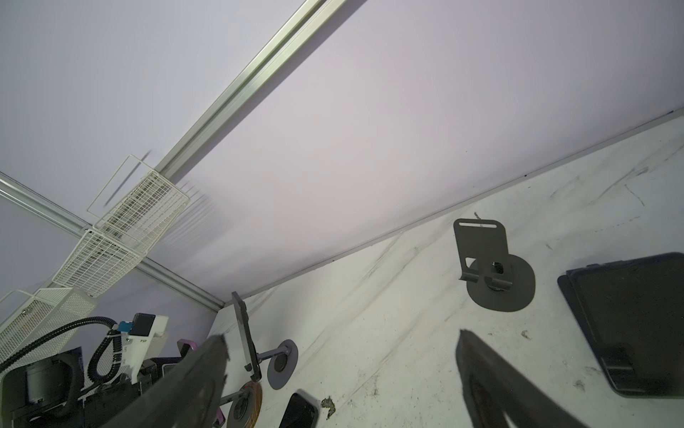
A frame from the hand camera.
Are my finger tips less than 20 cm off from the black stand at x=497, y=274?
No
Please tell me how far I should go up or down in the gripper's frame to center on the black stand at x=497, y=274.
Down 11.6 cm
